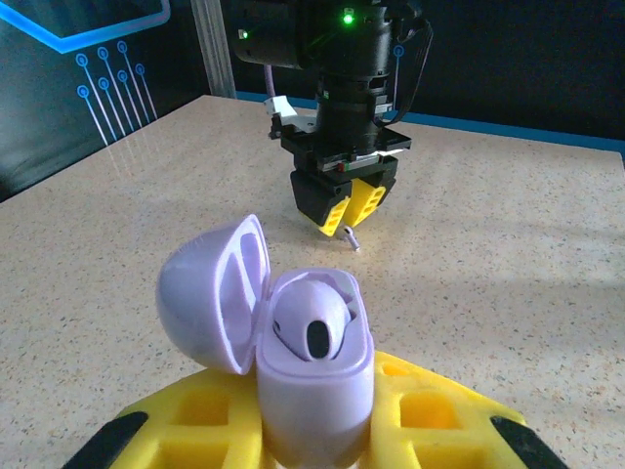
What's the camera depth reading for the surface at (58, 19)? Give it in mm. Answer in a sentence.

The camera is separated from the surface at (58, 19) by 505 millimetres.

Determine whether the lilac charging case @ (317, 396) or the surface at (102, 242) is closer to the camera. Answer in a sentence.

Weighing the lilac charging case @ (317, 396) against the surface at (102, 242) for camera distance, the nearer is the lilac charging case @ (317, 396).

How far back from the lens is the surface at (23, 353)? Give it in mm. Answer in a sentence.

From the lens, the surface at (23, 353) is about 306 millimetres away.

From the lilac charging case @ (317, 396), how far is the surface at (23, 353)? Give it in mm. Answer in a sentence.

From the lilac charging case @ (317, 396) to the surface at (23, 353) it is 351 millimetres.

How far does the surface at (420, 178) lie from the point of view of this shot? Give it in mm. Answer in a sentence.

The range from the camera to the surface at (420, 178) is 474 millimetres.

